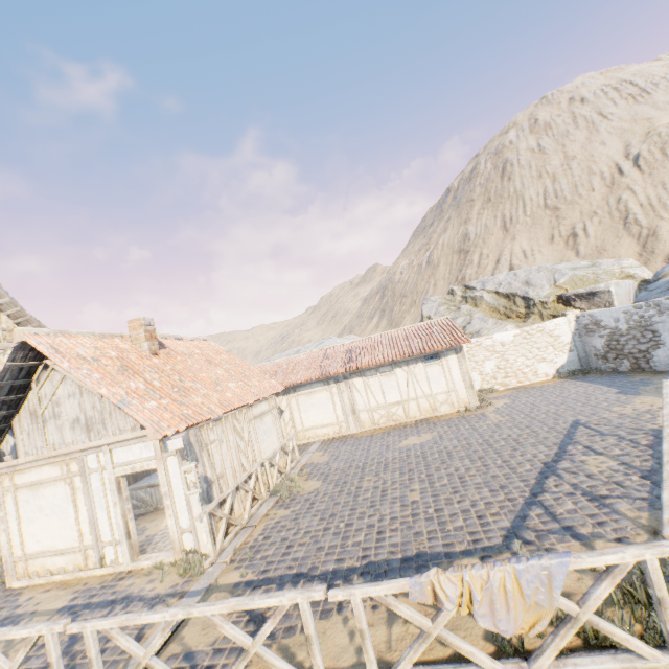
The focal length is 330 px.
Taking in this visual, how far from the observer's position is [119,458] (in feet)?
26.7

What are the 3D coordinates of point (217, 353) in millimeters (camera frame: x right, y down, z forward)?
(-4824, 800, 13844)

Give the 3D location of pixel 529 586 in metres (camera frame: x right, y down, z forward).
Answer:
(1.92, 2.49, 3.30)

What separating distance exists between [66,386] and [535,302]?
22448 mm

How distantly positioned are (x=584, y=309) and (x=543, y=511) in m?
16.1

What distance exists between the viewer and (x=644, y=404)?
1052 cm

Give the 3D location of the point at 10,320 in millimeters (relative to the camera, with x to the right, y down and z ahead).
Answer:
(-12264, -535, 12680)

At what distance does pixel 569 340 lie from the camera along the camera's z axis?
17531mm

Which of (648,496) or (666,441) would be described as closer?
(666,441)

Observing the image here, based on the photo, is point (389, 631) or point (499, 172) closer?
point (389, 631)

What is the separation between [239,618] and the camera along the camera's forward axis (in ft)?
17.6

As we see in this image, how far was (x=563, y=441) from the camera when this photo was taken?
30.0 feet

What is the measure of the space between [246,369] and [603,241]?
41.7 metres

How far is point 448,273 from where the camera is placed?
5488cm

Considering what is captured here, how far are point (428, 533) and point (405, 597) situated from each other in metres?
1.65

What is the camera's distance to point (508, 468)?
328 inches

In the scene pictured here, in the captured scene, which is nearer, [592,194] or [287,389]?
[287,389]

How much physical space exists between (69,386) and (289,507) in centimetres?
647

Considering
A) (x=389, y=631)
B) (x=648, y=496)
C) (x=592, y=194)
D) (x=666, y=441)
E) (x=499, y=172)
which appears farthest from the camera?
(x=499, y=172)

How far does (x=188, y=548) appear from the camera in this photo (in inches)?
304

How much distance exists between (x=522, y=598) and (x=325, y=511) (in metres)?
5.85

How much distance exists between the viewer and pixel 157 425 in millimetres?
7020

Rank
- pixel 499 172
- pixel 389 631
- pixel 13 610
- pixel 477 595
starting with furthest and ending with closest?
1. pixel 499 172
2. pixel 13 610
3. pixel 389 631
4. pixel 477 595
